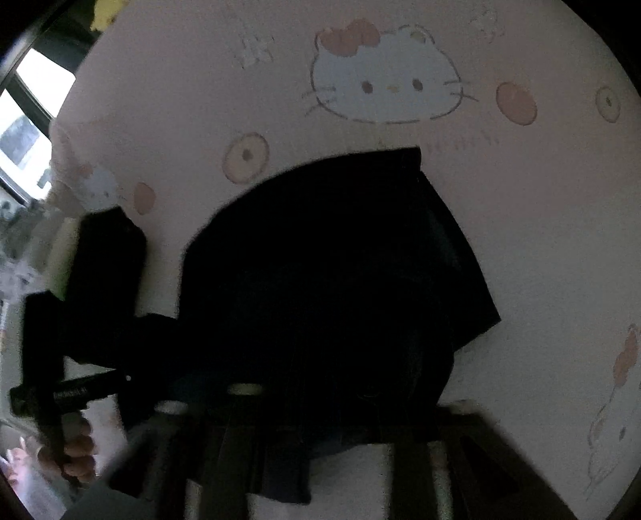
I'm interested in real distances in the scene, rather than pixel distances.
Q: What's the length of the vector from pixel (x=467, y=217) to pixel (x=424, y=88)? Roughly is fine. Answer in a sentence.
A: The segment joining pixel (x=467, y=217) and pixel (x=424, y=88) has a length of 155 millimeters.
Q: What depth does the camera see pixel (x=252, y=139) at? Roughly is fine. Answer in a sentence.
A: The distance between the lens and pixel (x=252, y=139) is 243 millimeters.
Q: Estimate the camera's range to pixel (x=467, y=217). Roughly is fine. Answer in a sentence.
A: The estimated depth of pixel (x=467, y=217) from the camera is 180 millimeters.
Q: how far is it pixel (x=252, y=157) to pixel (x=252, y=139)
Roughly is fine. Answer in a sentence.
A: From pixel (x=252, y=157) to pixel (x=252, y=139) it is 23 millimeters.
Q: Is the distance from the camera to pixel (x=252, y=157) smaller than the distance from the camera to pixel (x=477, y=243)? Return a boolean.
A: false
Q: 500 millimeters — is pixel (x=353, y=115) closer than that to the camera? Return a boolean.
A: true
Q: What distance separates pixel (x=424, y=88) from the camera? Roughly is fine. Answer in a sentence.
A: In camera coordinates, pixel (x=424, y=88) has a depth of 192 millimeters.
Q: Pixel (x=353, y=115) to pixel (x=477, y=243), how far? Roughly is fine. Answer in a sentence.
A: Pixel (x=477, y=243) lies at a distance from pixel (x=353, y=115) of about 180 millimeters.
